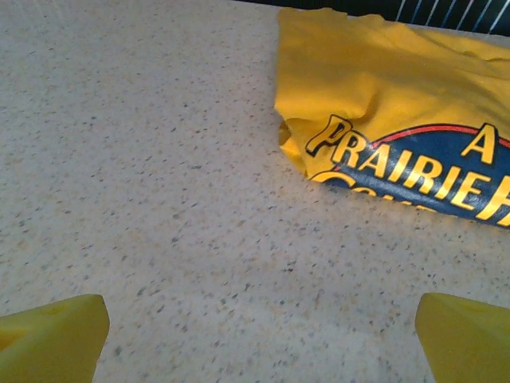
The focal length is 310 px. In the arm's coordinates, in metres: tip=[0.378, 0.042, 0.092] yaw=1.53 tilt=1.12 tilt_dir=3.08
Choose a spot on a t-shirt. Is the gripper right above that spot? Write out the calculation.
T-shirt: at (382, 88)
Spot straight below the gripper: (254, 362)
Gap right in the image ~ 0.079 m
Gap up in the image ~ 0.145 m
Image right, in the arm's axes = (cos(yaw), sin(yaw)) = (cos(1.53), sin(1.53)) = (0.041, 0.999)
Image up, in the arm's axes = (-sin(yaw), cos(yaw)) = (-0.999, 0.041)
Move = gap right * image right + gap up * image up = 0.079 * (0.041, 0.999) + 0.145 * (-0.999, 0.041) = (-0.142, 0.085) m
Target = tip + move = (0.378, 0.042) + (-0.142, 0.085) = (0.236, 0.127) m
Length of the move = sqrt((-0.142)**2 + 0.085**2) = 0.165 m
Lined up (within 0.02 m)? 0.165 >= 0.02, so no
